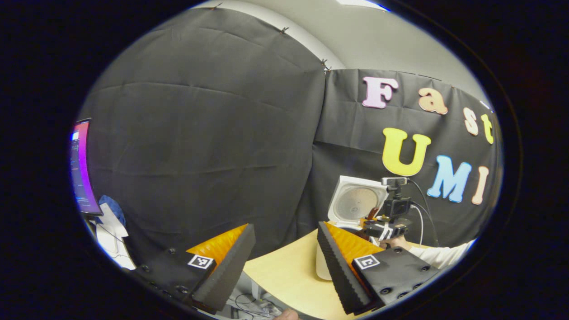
Operator: Is the spot at pixel x=278, y=130 less than 17 inches out from the lens?
Robot: No
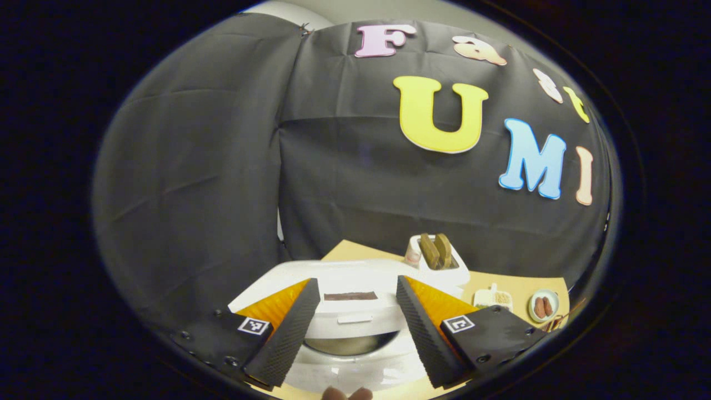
Operator: Is the spot at pixel x=425, y=216 less than 48 inches out from the lens?
Robot: Yes
